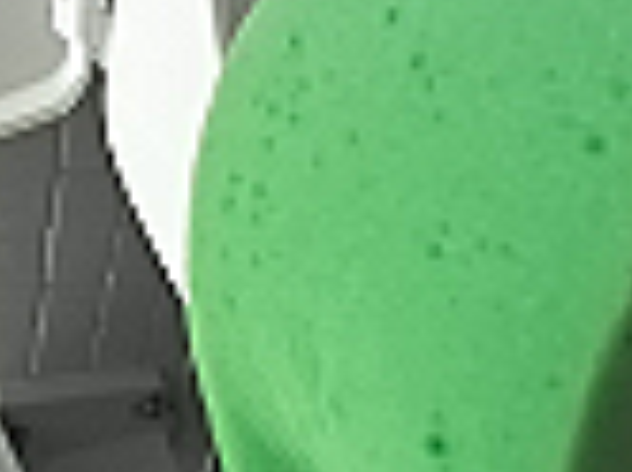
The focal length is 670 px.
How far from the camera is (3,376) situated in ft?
2.841

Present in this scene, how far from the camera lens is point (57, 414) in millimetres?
906

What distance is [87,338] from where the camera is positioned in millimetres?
907

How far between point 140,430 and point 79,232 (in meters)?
0.371

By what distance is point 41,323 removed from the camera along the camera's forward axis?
85.0cm

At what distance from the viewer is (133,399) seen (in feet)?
3.195

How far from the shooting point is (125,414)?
0.983 m

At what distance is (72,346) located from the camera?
0.900 metres

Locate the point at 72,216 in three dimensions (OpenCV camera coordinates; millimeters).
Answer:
(-284, -21, 787)

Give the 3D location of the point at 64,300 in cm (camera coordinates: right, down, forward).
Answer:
(-31.9, 8.3, 84.9)

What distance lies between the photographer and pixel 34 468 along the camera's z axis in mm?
920

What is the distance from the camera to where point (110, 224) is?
82.2 centimetres

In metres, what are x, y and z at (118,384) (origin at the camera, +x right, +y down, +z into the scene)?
(-0.285, 0.215, 0.955)
